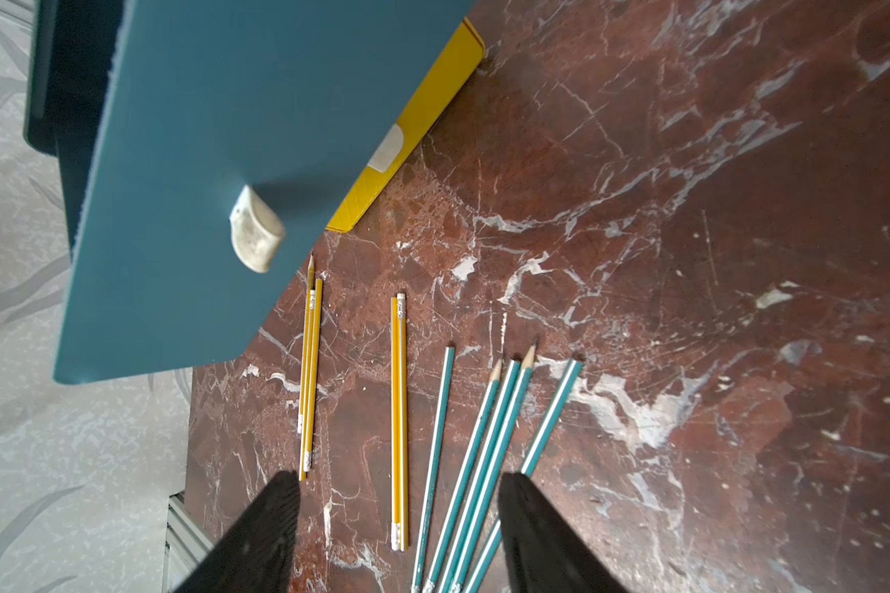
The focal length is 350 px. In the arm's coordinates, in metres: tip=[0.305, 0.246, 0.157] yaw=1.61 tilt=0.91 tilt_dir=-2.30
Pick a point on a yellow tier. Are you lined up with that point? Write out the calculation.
Yellow tier: pixel (412, 123)
Spot straight below the gripper: (572, 404)
Gap right in the picture ≈ -0.101 m
Gap up in the picture ≈ 0.191 m
Picture right, in the arm's axes = (cos(yaw), sin(yaw)) = (cos(1.61), sin(1.61)) = (-0.039, 0.999)
Picture up, in the arm's axes = (-sin(yaw), cos(yaw)) = (-0.999, -0.039)
Move = gap right × picture right + gap up × picture up = -0.101 × (-0.039, 0.999) + 0.191 × (-0.999, -0.039) = (-0.187, -0.108) m
Target = tip + move = (0.305, 0.246) + (-0.187, -0.108) = (0.118, 0.138) m
Distance to move = √((-0.187)² + (-0.108)²) = 0.216 m
Lined up (within 0.02 m)? 0.216 ≥ 0.02, so no
